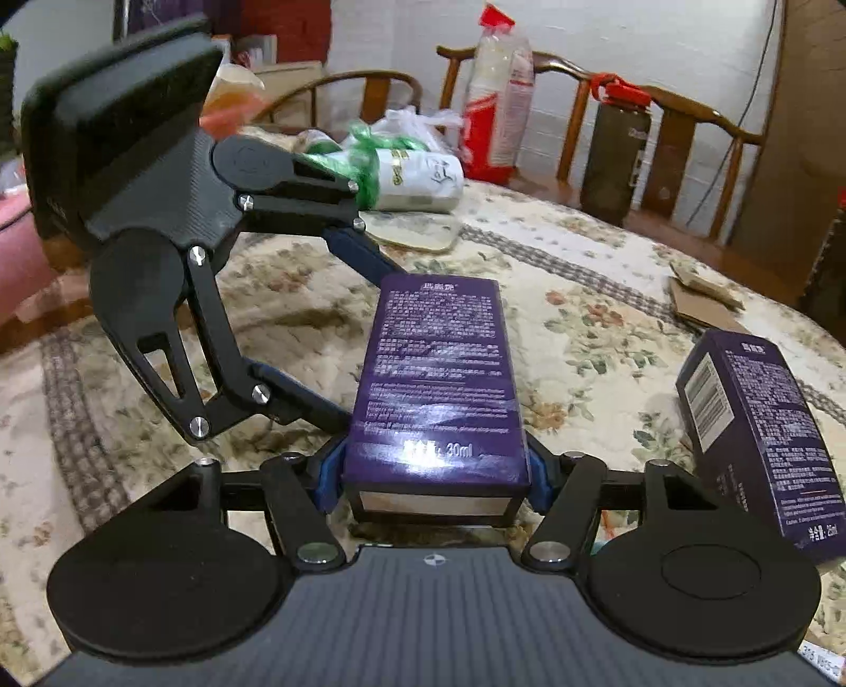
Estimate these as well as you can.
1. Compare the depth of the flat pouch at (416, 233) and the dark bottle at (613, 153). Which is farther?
the dark bottle
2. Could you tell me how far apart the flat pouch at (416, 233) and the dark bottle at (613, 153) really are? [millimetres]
around 257 millimeters
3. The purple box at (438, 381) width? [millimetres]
around 52 millimeters
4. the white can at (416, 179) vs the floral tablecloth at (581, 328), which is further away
the white can
